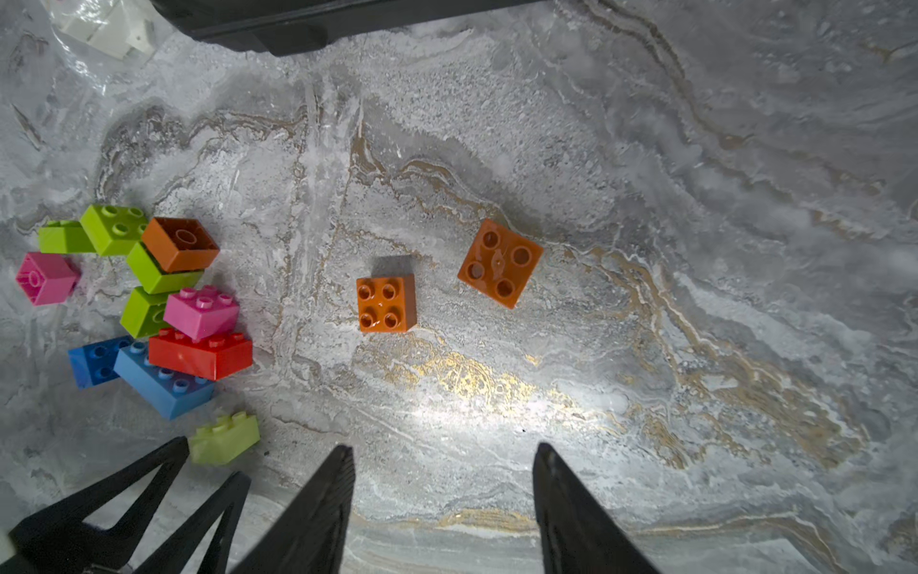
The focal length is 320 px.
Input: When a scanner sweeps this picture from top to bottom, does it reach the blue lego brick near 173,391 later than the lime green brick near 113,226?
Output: yes
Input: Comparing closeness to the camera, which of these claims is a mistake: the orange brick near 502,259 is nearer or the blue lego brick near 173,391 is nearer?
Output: the blue lego brick is nearer
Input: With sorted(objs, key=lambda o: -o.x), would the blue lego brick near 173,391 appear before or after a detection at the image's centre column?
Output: after
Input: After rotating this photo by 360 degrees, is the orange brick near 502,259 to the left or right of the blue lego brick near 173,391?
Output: right
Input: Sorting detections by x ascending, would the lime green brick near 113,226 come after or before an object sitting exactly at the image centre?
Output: before
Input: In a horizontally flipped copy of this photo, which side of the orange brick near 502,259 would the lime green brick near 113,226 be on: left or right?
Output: right
